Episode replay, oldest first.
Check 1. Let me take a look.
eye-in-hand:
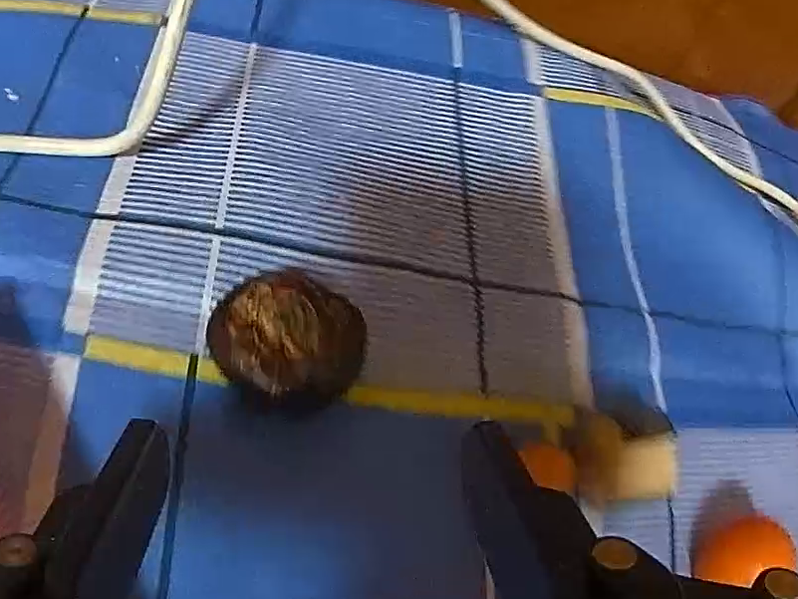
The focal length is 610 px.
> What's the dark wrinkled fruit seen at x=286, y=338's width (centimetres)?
4.5 cm
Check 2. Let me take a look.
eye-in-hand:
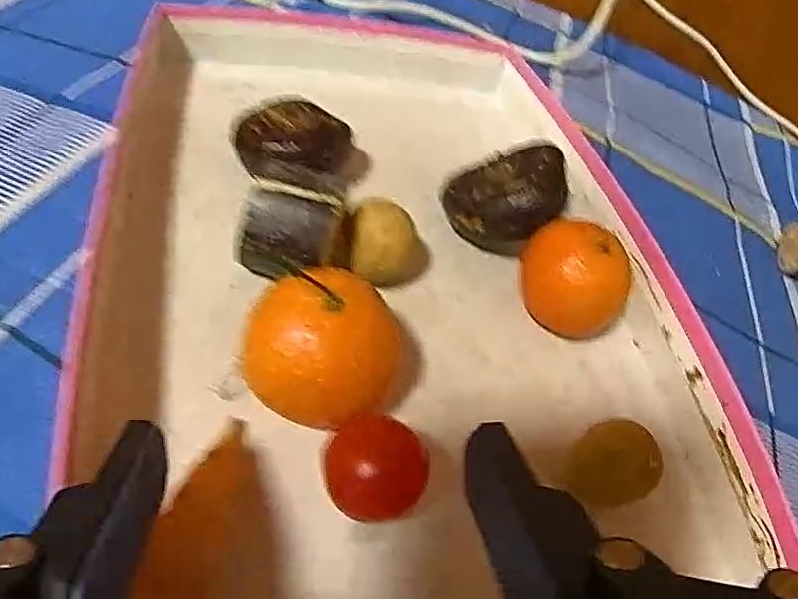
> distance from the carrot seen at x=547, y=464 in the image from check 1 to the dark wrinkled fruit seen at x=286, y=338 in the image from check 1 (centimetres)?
8.8 cm
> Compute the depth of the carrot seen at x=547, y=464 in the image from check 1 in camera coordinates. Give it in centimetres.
16.9 cm
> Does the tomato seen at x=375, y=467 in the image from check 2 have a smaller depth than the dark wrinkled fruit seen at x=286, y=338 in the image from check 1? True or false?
true
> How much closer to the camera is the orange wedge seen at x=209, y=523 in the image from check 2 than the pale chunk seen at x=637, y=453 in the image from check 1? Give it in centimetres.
3.9 cm
